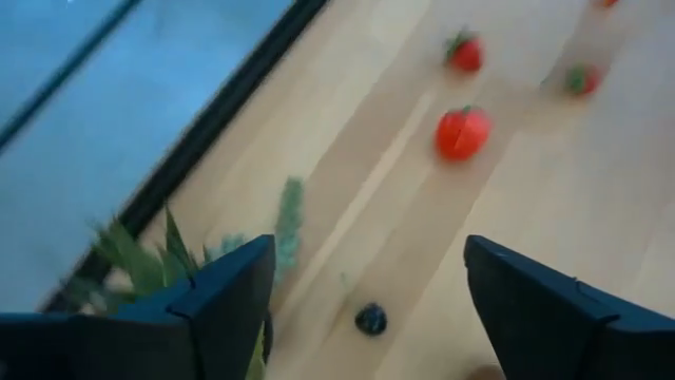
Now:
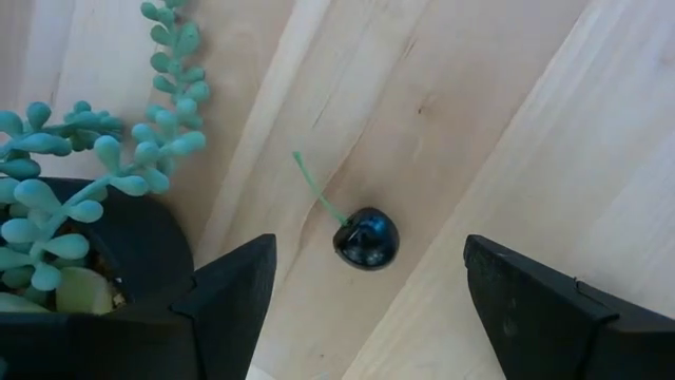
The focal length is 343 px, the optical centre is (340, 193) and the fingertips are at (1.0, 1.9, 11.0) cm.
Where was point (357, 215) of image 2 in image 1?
[367, 305]
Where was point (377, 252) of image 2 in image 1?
[378, 322]
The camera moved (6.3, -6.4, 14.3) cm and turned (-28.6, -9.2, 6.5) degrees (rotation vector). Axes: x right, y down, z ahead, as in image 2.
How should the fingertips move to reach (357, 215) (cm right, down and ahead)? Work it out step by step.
Same point in image 1: (367, 305)
Lens distortion: small
Without the rotation = (367, 305) rotated by (28.6, 9.2, -6.5) degrees = (426, 123)
Disparity in y = 123 - 215 = -92 px
Pixels from centre = 123 - 193 = -70 px
Depth = (focal length * move down - pixels from centre * move ahead) / disparity = (343 * (-6.4) - (-70) * 14.3) / (-92) = (-2195.2 - (-1001)) / (-92) = -1194.2 / (-92) = 13.0 cm
Right of the camera = (x - centre x) * depth / focal length = (357 - 340) * 13.0 / 343 = 0.6 cm
Down from the camera = (y - centre y) * depth / focal length = (215 - 193) * 13.0 / 343 = 0.8 cm
From the fingertips = (right, down, depth) - fingertips = (0.6, 0.8, 13.0) - (1.0, 1.9, 11.0) = (-0.4, -1.1, 2.0) cm
Between the fingers? no
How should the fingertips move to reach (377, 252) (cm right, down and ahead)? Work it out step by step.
Same point in image 1: (378, 322)
Lens distortion: small
Without the rotation = (378, 322) rotated by (28.6, 9.2, -6.5) degrees = (437, 138)
Disparity in y = 138 - 252 = -114 px
Pixels from centre = 138 - 193 = -55 px
Depth = (focal length * move down - pixels from centre * move ahead) / disparity = (343 * (-6.4) - (-55) * 14.3) / (-114) = (-2195.2 - (-786.5)) / (-114) = -1408.7 / (-114) = 12.4 cm
Right of the camera = (x - centre x) * depth / focal length = (377 - 340) * 12.4 / 343 = 1.3 cm
Down from the camera = (y - centre y) * depth / focal length = (252 - 193) * 12.4 / 343 = 2.1 cm
From the fingertips = (right, down, depth) - fingertips = (1.3, 2.1, 12.4) - (1.0, 1.9, 11.0) = (0.3, 0.2, 1.4) cm
Between the fingers? maybe
